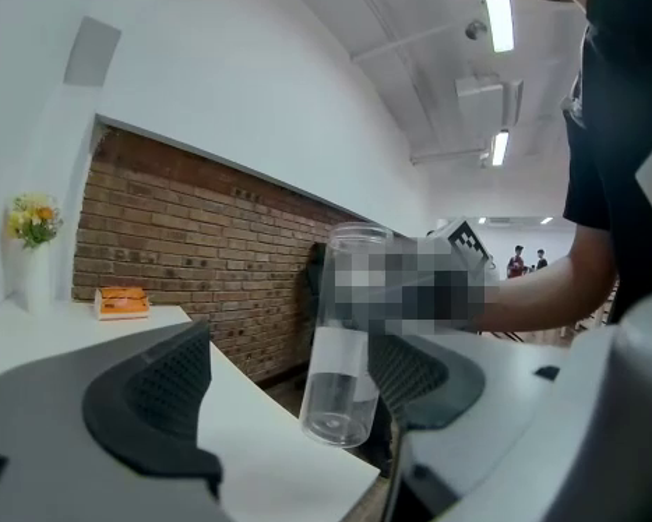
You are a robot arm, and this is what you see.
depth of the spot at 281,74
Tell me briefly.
Close to 96.6cm.
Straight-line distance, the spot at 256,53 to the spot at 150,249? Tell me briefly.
Roughly 120.5cm.
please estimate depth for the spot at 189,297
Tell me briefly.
Approximately 90.1cm.
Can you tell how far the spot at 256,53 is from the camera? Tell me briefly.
Somewhere near 79.3cm.
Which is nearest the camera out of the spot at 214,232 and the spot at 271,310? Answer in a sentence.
The nearer one is the spot at 214,232.
